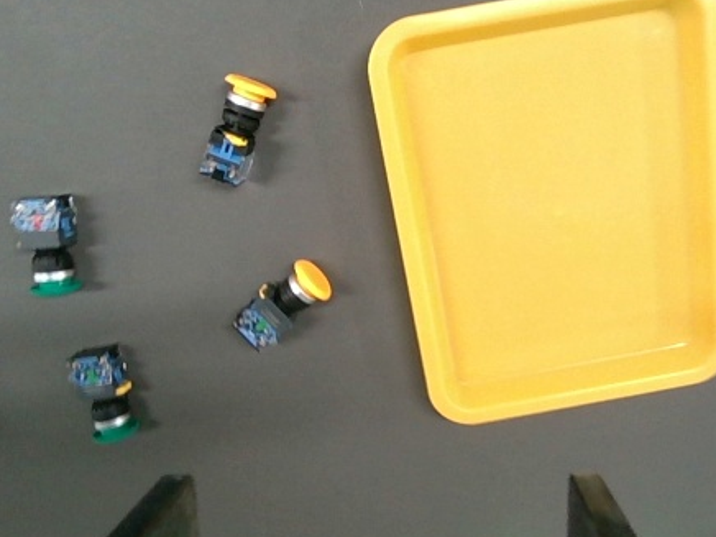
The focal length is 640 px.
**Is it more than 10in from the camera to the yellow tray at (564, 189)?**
Yes

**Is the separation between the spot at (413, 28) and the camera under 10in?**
No

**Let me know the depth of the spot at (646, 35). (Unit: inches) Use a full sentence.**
The estimated depth of the spot at (646, 35) from the camera is 18.6in.

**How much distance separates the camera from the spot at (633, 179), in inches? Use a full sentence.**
As far as I can tell, the spot at (633, 179) is 19.8in from the camera.

